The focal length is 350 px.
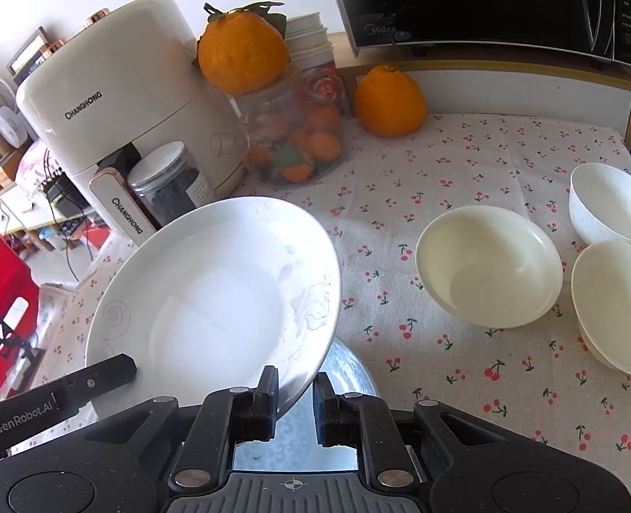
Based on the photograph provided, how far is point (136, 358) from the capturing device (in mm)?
169

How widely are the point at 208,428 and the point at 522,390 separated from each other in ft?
0.713

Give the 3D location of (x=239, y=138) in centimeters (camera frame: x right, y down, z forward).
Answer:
(-8.8, -14.2, 39.1)

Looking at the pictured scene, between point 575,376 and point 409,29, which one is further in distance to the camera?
point 409,29

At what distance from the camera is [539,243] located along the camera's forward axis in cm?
23.0

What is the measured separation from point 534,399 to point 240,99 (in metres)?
0.389

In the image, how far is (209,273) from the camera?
7.51 inches

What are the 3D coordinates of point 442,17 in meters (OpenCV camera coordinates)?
(0.158, -0.295, 0.331)

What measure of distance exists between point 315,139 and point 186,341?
293 mm

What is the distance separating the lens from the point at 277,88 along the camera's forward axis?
1.127 ft

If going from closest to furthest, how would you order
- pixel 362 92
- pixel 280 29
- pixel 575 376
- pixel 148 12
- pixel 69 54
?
1. pixel 575 376
2. pixel 69 54
3. pixel 148 12
4. pixel 280 29
5. pixel 362 92

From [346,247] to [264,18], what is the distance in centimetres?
27.2

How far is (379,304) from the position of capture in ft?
0.902

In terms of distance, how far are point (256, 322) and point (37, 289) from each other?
0.575 metres

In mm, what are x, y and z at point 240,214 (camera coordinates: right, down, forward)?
(-42, -24, 192)

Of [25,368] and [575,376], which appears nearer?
[575,376]

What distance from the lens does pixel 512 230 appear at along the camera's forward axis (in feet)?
0.819

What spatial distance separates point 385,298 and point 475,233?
0.306 ft

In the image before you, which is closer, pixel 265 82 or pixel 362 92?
pixel 265 82

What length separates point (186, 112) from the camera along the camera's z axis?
0.346 metres

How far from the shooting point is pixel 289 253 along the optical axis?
175mm

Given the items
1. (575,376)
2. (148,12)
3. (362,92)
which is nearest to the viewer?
(575,376)

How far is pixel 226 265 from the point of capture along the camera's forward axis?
7.46 inches
